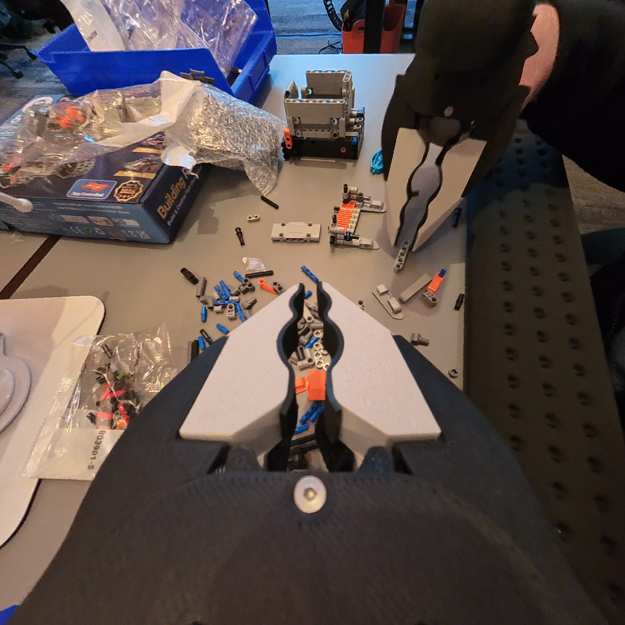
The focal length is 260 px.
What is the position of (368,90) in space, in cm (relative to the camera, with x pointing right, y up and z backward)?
(9.2, 36.9, -43.6)

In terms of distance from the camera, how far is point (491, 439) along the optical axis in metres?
0.06

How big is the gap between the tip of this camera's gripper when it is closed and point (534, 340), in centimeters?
19.2

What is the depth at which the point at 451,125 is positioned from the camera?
0.21 meters

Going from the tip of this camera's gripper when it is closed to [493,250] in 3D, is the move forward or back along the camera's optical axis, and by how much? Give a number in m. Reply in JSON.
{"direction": "forward", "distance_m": 0.101}

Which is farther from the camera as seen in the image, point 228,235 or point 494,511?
point 228,235

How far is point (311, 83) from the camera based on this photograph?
0.34 meters

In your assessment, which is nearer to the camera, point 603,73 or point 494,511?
point 494,511

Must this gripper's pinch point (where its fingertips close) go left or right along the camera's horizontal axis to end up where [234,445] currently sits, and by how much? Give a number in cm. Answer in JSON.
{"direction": "left", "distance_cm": 1.9}

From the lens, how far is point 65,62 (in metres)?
0.38

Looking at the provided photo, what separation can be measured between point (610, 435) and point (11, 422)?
18.96 inches

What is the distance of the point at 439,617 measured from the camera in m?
0.04

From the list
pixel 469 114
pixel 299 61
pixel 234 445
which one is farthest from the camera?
pixel 299 61

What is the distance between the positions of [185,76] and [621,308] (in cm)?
51.1

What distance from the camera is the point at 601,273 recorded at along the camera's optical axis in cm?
27.5

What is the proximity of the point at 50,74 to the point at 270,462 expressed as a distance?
3.92 meters

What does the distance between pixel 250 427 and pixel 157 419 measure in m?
0.02

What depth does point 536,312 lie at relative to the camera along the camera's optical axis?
0.727 ft

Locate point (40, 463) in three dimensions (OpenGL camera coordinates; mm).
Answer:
(-227, -126, -219)

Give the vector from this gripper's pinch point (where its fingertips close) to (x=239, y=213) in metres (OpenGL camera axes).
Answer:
(-0.094, 0.112, -0.185)

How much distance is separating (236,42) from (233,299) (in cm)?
43.6

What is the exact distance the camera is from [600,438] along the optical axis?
0.584 feet

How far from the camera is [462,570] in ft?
0.13

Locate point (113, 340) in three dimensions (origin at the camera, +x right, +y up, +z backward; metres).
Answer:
(-0.199, -0.028, -0.262)

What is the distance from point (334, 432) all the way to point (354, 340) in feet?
0.10

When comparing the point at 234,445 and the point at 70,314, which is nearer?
the point at 234,445

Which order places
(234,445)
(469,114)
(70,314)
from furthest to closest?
1. (70,314)
2. (469,114)
3. (234,445)
